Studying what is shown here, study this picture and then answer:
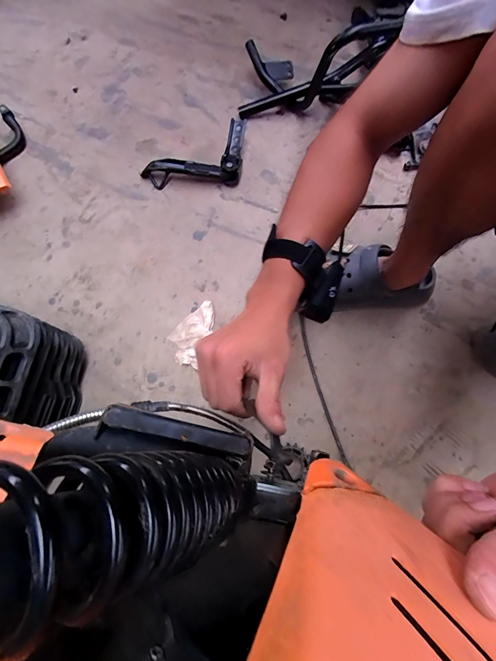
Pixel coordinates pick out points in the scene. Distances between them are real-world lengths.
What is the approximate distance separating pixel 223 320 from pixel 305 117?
19.60 inches

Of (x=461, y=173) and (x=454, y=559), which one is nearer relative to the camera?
(x=454, y=559)

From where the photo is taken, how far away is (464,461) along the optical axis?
0.511 meters

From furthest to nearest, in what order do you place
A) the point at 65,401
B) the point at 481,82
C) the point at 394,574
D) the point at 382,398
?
the point at 382,398 > the point at 65,401 > the point at 481,82 > the point at 394,574

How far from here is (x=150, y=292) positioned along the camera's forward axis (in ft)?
1.886

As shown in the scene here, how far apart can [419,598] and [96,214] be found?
691 mm

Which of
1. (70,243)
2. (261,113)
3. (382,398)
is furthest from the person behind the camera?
(261,113)

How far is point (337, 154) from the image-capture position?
1.049ft

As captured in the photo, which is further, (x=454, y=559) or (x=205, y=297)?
(x=205, y=297)

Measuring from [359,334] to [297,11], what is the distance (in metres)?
0.835

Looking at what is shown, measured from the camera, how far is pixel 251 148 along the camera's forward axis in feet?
2.181

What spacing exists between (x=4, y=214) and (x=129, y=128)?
0.303 m

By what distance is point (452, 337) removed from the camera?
568 mm

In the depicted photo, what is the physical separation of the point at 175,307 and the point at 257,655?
0.501 meters

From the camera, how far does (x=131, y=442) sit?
222mm

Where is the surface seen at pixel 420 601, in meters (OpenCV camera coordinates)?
(0.070, 0.111, 0.130)

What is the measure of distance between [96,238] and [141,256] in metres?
0.096

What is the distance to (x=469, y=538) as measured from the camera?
0.169 m

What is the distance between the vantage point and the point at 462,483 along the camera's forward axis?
199 mm

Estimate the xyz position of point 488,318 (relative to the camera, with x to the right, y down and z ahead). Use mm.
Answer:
(433, -22, 577)

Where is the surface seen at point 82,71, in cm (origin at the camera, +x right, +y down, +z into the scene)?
(-37.9, -59.5, 73.4)

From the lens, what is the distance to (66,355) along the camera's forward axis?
1.580 feet

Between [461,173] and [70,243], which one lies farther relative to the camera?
[70,243]
